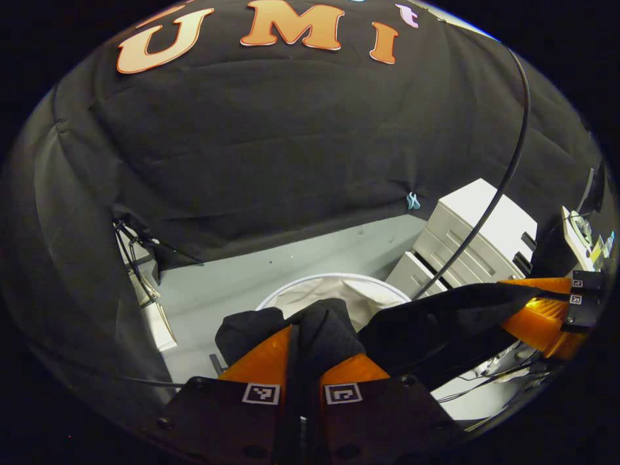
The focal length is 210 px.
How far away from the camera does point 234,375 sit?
74 millimetres

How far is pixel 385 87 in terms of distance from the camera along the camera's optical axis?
0.549 meters

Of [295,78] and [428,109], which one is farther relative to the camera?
[428,109]

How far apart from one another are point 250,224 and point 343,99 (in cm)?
70.1

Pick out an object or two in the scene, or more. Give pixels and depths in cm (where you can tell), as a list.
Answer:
- black garment (441, 324)
- hamper (336, 279): 53.0 cm

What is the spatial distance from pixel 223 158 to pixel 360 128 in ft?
1.723

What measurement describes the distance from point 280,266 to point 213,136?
689 millimetres

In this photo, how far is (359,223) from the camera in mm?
1161

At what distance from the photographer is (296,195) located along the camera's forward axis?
88.1 cm

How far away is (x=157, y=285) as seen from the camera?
813 mm

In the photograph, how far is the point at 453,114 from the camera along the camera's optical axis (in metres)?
0.623

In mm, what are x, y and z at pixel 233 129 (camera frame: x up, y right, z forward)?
(386, -248, 578)

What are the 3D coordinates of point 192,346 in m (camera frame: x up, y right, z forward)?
(-0.519, -0.468, 0.622)

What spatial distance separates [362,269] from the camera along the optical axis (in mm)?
951

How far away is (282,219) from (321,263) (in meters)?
0.299

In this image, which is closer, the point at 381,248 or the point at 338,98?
the point at 338,98

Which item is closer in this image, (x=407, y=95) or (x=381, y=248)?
(x=407, y=95)

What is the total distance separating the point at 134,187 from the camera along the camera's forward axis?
1.779ft
